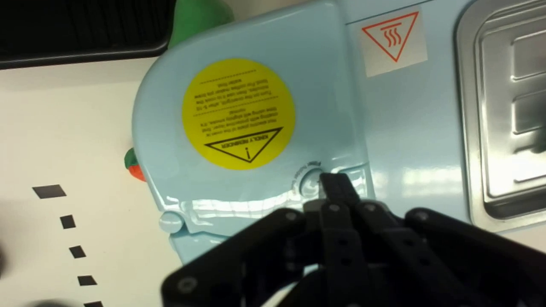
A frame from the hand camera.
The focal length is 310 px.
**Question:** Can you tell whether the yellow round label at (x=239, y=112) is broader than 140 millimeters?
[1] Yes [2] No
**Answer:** 2

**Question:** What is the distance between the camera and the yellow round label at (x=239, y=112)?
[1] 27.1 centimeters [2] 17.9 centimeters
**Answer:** 2

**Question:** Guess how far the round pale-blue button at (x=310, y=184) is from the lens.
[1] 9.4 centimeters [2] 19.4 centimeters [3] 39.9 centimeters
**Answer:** 2

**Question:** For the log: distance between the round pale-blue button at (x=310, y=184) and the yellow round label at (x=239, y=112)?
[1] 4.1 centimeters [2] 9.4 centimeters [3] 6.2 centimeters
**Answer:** 3

